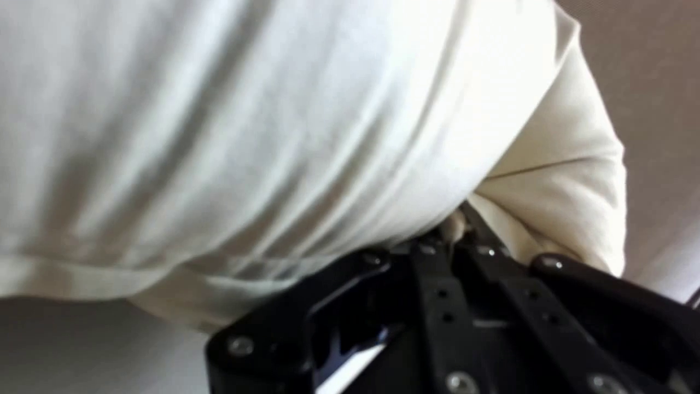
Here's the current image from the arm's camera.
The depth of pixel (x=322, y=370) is 10 centimetres.
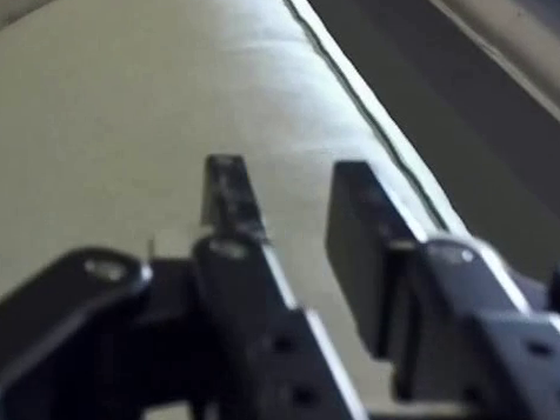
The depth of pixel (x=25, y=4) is 95 centimetres.
